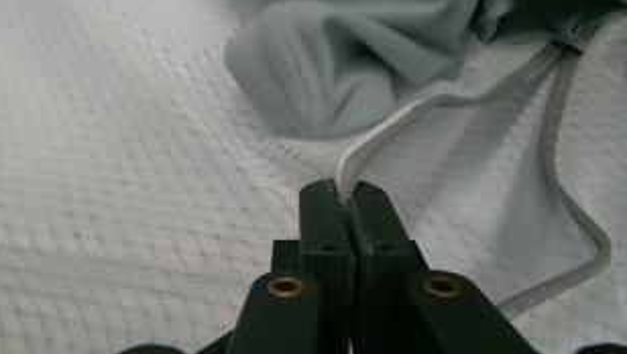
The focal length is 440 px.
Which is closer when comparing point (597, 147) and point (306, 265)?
point (306, 265)

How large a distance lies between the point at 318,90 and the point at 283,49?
0.02 meters

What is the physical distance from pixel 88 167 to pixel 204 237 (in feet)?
0.18

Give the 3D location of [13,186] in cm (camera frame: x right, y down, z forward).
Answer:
(-10.7, 0.3, 15.2)

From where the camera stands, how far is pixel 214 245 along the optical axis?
0.14 m

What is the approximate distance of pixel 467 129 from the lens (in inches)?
6.22

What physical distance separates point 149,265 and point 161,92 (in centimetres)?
7.4

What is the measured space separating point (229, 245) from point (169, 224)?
0.96 inches

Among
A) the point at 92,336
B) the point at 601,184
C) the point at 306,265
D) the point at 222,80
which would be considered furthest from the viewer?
the point at 222,80

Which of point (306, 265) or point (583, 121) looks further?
point (583, 121)

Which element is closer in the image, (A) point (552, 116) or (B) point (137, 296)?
(B) point (137, 296)

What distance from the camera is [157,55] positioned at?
0.19 meters

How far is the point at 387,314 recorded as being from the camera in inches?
2.94

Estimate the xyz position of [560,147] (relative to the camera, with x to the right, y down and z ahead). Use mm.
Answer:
(85, -10, 156)

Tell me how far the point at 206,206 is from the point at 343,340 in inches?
3.27

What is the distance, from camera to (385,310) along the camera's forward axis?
75 millimetres

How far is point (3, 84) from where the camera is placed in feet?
0.58

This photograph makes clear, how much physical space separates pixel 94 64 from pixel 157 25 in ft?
0.11

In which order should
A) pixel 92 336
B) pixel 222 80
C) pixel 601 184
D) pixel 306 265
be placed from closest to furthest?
pixel 306 265
pixel 92 336
pixel 601 184
pixel 222 80

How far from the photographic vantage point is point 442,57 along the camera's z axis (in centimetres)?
15.5

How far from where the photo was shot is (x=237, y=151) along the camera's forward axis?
0.513 feet

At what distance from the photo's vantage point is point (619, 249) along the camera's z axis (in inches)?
5.40

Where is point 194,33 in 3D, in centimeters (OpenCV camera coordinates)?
(-5.3, -6.4, 19.6)
